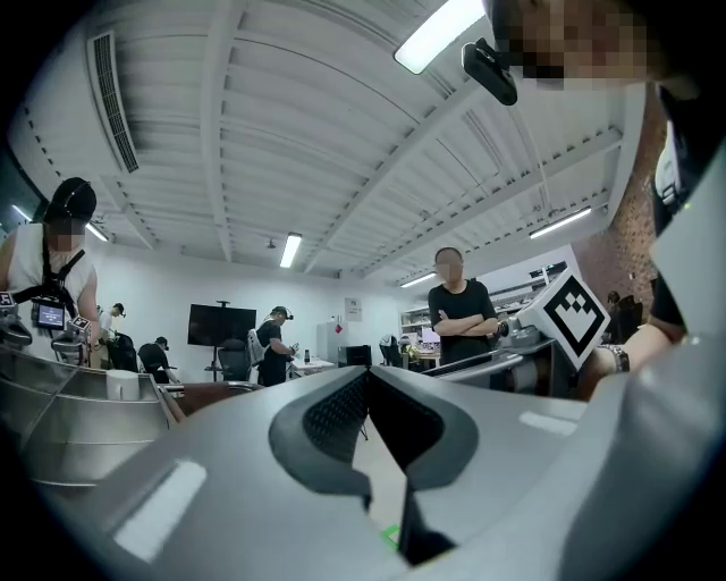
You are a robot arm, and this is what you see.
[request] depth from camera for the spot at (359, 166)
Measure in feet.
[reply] 6.0 feet.
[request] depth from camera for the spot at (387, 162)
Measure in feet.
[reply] 5.8 feet.
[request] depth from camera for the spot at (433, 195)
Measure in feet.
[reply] 7.3 feet.
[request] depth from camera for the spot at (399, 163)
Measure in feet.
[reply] 5.6 feet.
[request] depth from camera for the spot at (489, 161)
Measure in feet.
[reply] 5.3 feet.
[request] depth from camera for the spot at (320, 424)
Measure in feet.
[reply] 0.2 feet.
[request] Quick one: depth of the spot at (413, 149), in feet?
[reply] 5.0 feet.
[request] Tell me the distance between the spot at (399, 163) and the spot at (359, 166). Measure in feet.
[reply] 1.6 feet.
